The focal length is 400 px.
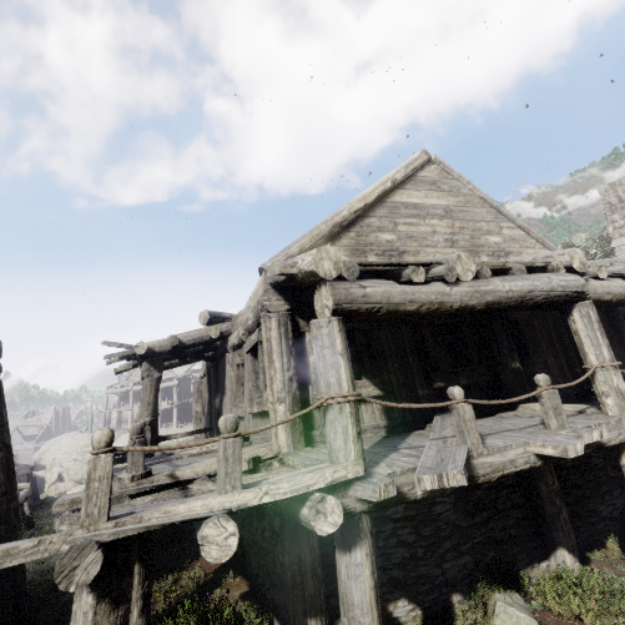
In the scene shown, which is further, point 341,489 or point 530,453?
point 530,453

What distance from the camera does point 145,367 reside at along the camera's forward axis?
1046 cm

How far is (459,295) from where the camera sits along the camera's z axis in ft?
18.3

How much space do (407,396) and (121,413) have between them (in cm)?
5051

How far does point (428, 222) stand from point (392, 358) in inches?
138

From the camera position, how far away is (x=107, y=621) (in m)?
3.25

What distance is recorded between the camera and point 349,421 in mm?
4415

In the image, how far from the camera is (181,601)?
760cm

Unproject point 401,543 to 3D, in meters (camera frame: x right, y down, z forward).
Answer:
(1.41, 3.65, 6.42)

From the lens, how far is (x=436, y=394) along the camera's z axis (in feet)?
24.6

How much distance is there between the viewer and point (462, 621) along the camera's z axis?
6176 mm

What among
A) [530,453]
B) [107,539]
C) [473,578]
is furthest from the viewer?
[473,578]

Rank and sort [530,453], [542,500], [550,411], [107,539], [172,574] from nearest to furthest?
[107,539] < [530,453] < [550,411] < [542,500] < [172,574]

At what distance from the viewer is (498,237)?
9652 millimetres

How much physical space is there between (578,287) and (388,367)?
3361 millimetres

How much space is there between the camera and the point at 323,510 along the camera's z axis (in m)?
3.72

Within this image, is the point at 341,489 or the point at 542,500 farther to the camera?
the point at 542,500

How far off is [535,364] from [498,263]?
142 inches

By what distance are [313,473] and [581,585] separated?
522 cm

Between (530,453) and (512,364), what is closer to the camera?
(530,453)

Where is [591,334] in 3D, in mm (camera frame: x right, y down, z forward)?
(4411, 346, 6226)

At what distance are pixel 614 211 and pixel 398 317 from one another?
812 inches

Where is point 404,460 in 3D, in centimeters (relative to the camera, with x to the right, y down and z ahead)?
(110, 175, 475)
